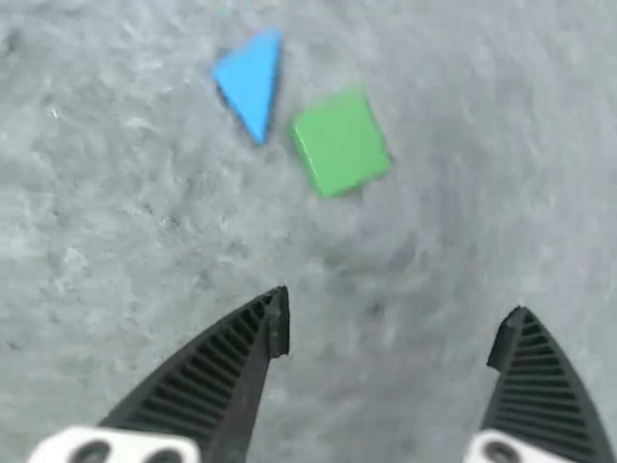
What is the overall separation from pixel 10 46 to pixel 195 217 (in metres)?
0.092

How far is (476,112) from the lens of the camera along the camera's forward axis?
215 mm

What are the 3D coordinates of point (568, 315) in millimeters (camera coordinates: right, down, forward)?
(134, 45, 233)

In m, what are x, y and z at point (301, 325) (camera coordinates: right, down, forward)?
(-0.007, 0.042, 0.194)

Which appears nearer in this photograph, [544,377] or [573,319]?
[544,377]

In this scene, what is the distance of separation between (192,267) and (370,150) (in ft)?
0.298

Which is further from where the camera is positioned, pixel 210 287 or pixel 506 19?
pixel 506 19

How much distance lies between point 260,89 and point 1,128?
0.321ft

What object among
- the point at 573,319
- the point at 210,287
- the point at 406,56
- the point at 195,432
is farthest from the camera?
the point at 573,319

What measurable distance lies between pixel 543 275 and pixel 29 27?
25.5 centimetres

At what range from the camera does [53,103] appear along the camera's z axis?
166 millimetres

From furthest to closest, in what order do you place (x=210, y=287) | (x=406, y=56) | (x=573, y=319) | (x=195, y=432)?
(x=573, y=319), (x=406, y=56), (x=210, y=287), (x=195, y=432)

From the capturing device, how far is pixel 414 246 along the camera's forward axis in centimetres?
20.6

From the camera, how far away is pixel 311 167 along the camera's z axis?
0.602 feet

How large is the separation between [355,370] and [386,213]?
7.4 centimetres

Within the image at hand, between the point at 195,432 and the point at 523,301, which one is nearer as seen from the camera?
the point at 195,432

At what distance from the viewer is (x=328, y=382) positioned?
198mm

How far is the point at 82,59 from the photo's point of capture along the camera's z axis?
0.550 ft

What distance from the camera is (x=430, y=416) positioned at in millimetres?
214

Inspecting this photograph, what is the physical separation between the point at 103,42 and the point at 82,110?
0.091ft

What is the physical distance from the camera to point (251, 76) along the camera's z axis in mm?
177

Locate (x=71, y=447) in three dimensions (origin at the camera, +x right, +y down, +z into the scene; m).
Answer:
(-0.040, 0.035, 0.070)

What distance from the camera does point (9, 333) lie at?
0.164 metres
